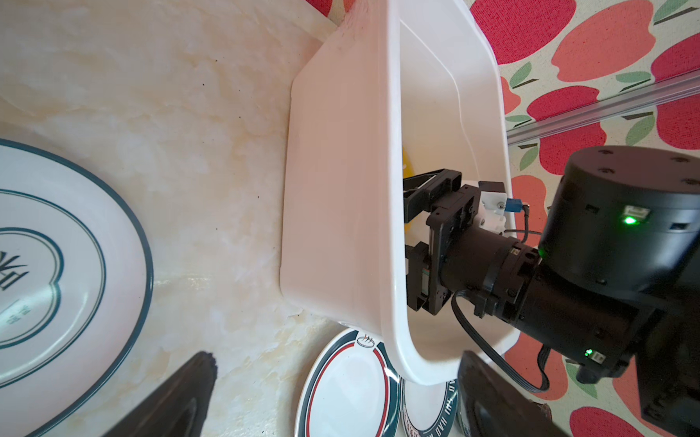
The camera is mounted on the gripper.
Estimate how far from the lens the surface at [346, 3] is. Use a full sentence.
The surface at [346, 3] lies at roughly 397 mm from the camera.

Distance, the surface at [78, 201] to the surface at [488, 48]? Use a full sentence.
The 3D distance between the surface at [78, 201] and the surface at [488, 48] comes to 436 mm.

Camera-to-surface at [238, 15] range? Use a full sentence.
The distance between the camera and the surface at [238, 15] comes out to 296 mm.

